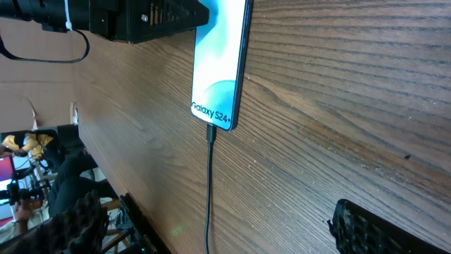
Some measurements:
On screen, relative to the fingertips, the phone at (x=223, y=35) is higher.
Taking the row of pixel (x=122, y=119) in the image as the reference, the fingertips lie below it.
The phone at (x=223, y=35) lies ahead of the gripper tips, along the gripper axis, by 180 millimeters.
